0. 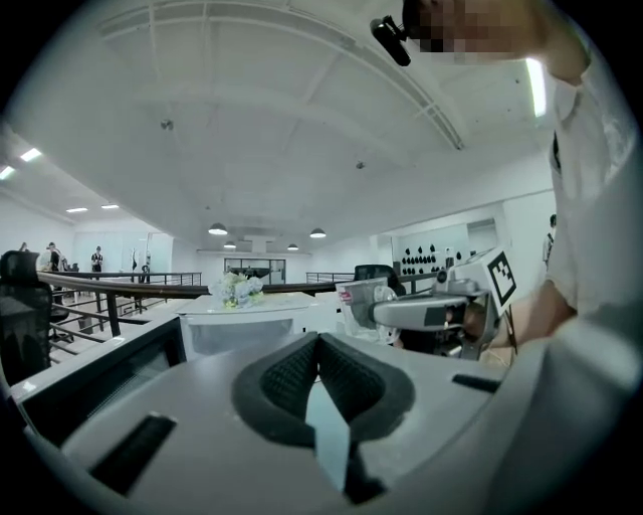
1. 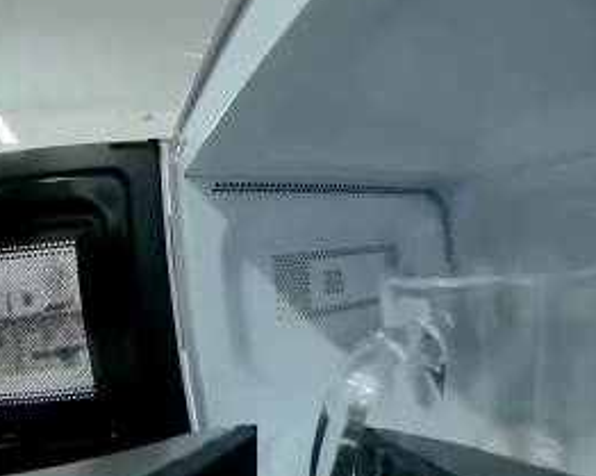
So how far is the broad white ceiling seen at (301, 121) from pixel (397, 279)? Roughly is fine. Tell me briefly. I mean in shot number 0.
Looks like 2.8 m.

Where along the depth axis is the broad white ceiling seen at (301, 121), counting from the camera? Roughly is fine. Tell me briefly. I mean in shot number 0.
The camera is 2.1 m from the broad white ceiling seen at (301, 121).

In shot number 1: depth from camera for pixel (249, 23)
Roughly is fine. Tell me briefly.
It's about 0.1 m away.

